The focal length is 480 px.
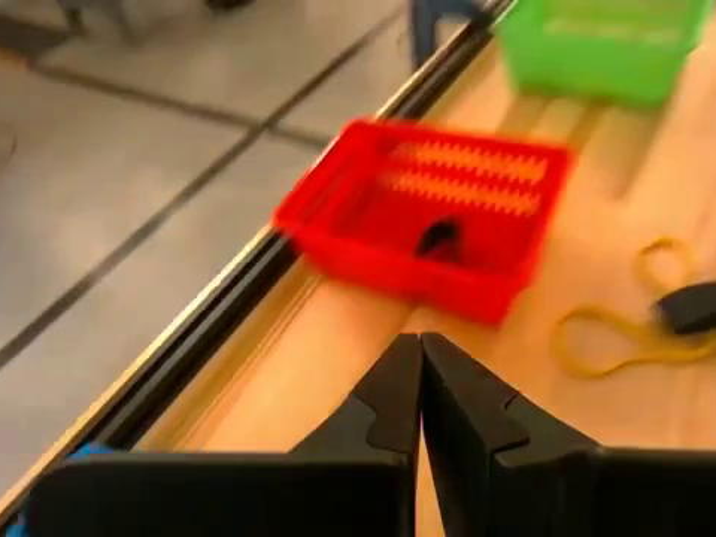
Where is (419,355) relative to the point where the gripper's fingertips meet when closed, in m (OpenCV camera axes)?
(-0.003, -0.003, -0.018)

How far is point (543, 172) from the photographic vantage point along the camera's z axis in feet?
0.948

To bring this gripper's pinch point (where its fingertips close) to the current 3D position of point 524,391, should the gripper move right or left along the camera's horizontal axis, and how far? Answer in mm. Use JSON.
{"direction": "right", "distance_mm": 72}

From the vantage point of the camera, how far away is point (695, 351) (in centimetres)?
24.2

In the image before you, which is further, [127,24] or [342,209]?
[127,24]

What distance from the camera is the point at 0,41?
137.68 inches

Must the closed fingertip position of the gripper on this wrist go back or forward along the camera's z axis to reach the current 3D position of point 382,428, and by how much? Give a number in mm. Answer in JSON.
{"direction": "back", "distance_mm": 46}

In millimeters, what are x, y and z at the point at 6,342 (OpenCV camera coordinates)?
(-1116, 235, 1570)

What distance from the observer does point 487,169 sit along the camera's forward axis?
31.0 cm

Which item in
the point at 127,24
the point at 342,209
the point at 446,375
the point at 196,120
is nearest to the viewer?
the point at 446,375

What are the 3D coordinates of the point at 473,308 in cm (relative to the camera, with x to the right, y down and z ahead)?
(6.3, 2.2, 26.2)

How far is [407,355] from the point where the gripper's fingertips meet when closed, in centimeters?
1.9

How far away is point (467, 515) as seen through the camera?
69 millimetres

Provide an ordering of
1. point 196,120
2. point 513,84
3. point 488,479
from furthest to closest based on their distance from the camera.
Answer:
point 196,120 → point 513,84 → point 488,479

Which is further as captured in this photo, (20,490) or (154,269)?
(154,269)

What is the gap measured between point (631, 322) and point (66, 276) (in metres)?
1.875

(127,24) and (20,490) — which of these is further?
(127,24)

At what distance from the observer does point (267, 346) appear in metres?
0.297

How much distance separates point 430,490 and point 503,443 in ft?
0.611

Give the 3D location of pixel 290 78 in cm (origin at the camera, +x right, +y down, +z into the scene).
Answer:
(-33.1, -93.3, 239.2)

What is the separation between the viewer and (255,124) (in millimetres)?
2162

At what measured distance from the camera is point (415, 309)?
29.3 centimetres

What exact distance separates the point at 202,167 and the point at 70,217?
0.547 meters

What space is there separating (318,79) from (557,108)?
2.104 metres

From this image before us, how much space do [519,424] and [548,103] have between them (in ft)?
1.330

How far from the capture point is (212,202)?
1846mm

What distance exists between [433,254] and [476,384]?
229 millimetres
